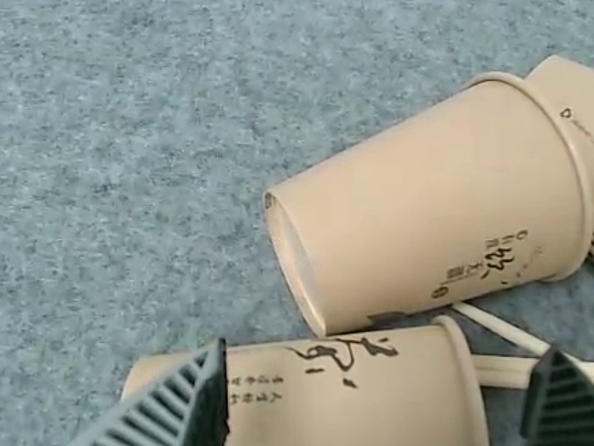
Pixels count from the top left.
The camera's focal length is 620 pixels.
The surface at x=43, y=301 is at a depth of 21 cm.
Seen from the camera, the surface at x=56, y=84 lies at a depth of 26 cm.
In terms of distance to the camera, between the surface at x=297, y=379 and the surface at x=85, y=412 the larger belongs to the surface at x=85, y=412.
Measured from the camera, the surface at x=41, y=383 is 19 cm away.
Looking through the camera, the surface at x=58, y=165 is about 24 cm away.
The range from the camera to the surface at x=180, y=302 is 21 cm.
